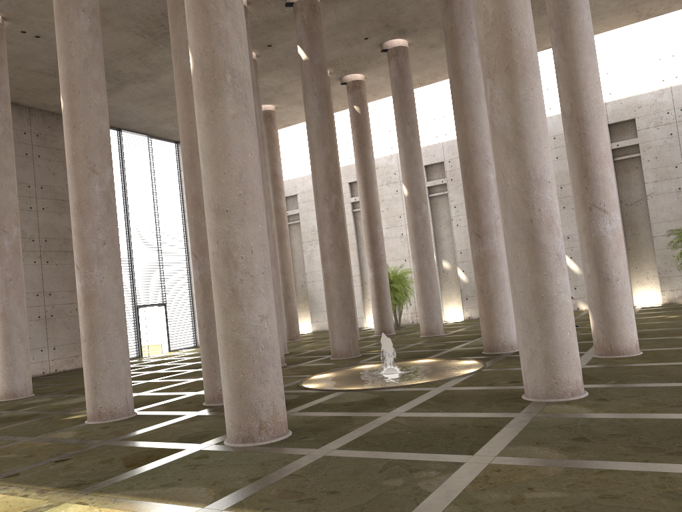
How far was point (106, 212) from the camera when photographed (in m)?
10.7

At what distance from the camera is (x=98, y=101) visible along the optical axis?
10874 mm

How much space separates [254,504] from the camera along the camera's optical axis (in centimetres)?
518

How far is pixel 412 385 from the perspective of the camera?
10.5m

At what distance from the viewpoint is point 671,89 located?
22.6 m

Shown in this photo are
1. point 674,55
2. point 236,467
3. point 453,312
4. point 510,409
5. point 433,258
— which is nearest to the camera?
point 236,467

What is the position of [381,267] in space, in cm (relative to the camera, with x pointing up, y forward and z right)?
(-46, 2335, 159)

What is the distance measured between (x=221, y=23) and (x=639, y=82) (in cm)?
2067

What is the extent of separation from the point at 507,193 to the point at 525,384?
2.69m

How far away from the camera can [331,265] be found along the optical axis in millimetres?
16434

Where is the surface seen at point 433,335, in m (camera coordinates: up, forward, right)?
(-2.71, 20.31, 3.19)

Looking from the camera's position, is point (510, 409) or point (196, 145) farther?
point (196, 145)

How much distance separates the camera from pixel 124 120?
26.1 metres

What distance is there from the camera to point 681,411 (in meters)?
6.67

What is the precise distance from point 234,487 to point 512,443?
286cm

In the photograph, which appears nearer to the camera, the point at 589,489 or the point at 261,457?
the point at 589,489

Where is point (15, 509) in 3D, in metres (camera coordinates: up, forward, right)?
(-2.49, 5.81, -3.20)

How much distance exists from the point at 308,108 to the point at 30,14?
817 centimetres

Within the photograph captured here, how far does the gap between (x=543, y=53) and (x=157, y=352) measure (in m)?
22.4

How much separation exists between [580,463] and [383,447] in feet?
6.95

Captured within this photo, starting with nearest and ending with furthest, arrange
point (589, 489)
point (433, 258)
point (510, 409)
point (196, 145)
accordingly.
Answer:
point (589, 489), point (510, 409), point (196, 145), point (433, 258)

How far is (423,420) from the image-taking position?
7.69m

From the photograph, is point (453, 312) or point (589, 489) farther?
point (453, 312)
